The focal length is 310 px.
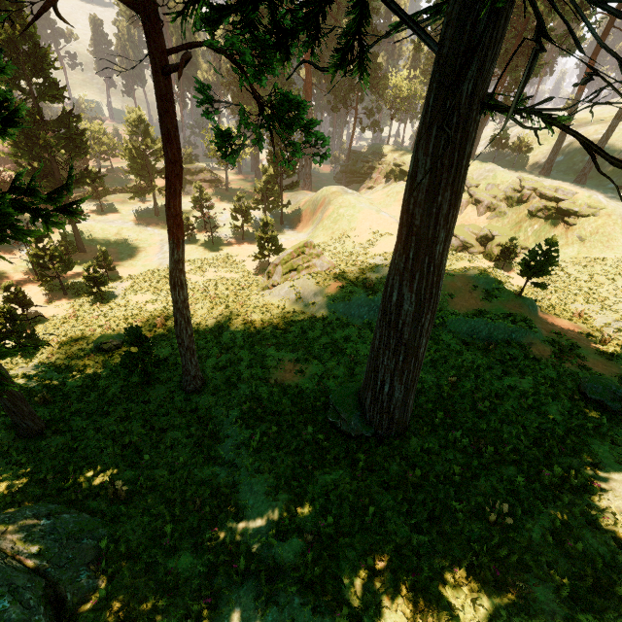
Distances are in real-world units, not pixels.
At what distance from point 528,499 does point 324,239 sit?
33802 millimetres

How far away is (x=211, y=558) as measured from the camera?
8.14 metres

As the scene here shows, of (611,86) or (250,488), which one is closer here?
(611,86)

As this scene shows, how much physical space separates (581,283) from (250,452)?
31.5 m

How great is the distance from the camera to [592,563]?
278 inches

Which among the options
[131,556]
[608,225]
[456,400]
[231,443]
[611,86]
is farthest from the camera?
[608,225]

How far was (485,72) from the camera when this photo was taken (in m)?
6.26

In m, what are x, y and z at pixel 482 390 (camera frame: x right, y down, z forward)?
(7.13, 3.29, 12.93)

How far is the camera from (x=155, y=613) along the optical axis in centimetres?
714

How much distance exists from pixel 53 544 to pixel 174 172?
1082cm

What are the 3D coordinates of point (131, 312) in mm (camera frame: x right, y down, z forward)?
(-14036, 114, 24344)

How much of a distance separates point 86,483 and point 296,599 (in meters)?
7.76

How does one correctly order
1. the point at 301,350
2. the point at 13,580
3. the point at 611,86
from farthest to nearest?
1. the point at 301,350
2. the point at 13,580
3. the point at 611,86

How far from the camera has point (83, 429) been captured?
1277 centimetres

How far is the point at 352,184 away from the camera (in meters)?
63.5

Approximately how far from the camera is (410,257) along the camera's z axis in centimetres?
825

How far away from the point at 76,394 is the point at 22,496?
6222 mm

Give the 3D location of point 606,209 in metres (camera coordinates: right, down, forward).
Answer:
(29.26, -10.04, 30.75)

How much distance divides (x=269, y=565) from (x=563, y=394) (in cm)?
1207

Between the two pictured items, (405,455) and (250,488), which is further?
(405,455)

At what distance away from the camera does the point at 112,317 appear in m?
23.6

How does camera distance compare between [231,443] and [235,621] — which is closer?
[235,621]

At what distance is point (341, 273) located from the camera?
81.4ft
